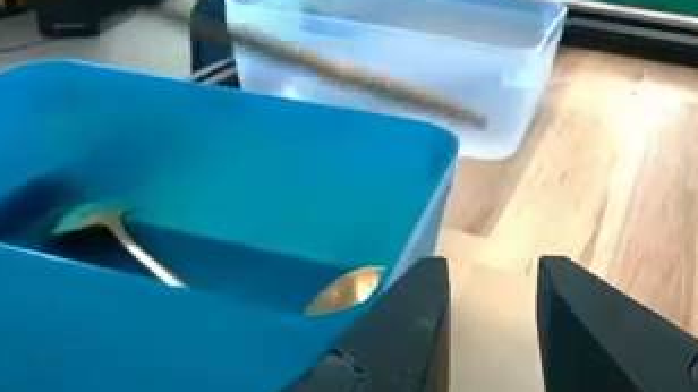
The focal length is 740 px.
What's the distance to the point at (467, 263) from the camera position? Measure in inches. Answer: 12.4 inches
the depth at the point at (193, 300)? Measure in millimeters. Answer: 185 millimeters
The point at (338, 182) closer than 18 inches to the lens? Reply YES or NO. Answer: YES
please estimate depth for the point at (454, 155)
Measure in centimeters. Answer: 25.5 centimeters
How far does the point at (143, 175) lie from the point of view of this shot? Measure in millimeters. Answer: 328 millimeters
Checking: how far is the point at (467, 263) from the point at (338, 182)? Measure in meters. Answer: 0.068 meters
